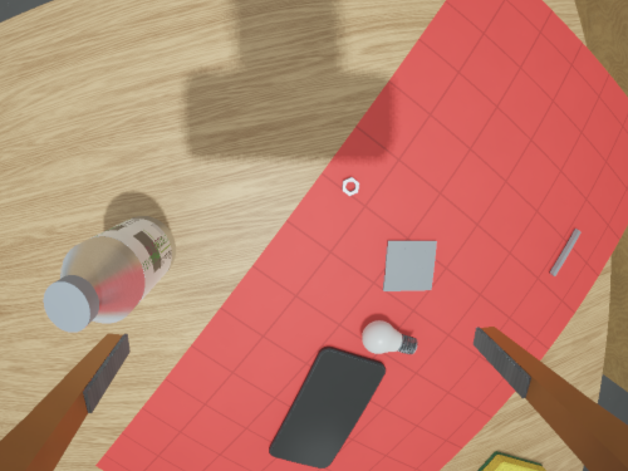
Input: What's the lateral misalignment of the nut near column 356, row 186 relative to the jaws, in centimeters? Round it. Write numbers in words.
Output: Right: six centimetres.
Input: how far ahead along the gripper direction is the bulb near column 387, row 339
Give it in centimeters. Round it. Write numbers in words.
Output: Twenty centimetres.
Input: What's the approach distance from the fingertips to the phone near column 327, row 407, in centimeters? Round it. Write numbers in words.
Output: Twenty-two centimetres.
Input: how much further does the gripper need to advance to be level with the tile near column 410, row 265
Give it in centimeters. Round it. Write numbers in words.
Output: Twenty-two centimetres.
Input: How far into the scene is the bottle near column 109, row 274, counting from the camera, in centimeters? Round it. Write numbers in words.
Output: Twenty-two centimetres.
